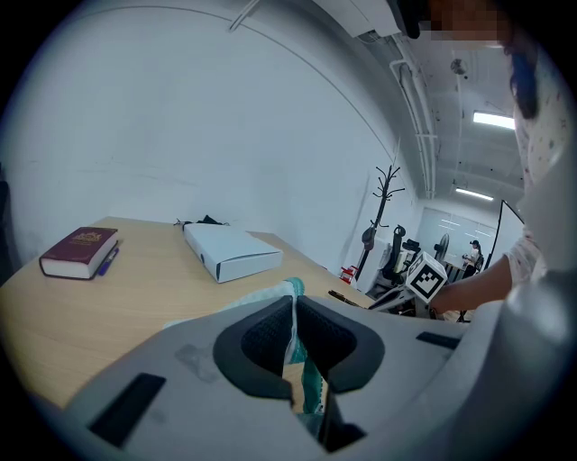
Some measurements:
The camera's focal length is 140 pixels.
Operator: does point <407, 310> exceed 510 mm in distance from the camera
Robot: no
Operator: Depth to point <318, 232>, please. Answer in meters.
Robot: 1.205
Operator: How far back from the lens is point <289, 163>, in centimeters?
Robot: 85.3
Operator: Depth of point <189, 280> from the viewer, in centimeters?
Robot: 27.3
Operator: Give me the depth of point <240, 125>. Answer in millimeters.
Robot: 614
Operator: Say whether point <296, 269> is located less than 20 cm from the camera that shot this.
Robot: no
